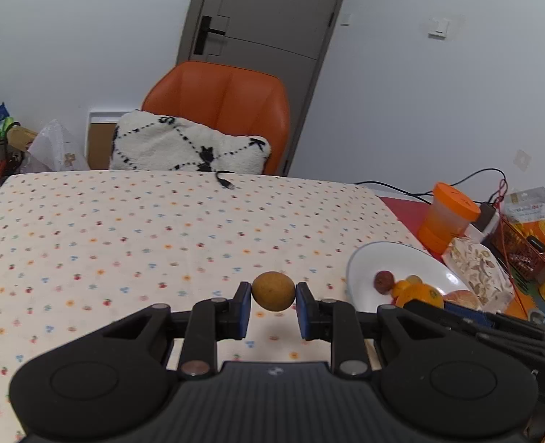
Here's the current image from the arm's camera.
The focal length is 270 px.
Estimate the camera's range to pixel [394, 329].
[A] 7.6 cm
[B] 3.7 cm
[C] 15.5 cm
A
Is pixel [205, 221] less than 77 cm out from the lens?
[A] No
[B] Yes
B
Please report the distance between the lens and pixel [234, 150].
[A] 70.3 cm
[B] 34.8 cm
A
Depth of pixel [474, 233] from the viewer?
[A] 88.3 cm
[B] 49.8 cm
B
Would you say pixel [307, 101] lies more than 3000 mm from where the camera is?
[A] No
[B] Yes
A
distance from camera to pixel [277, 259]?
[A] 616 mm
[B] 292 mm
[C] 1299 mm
B
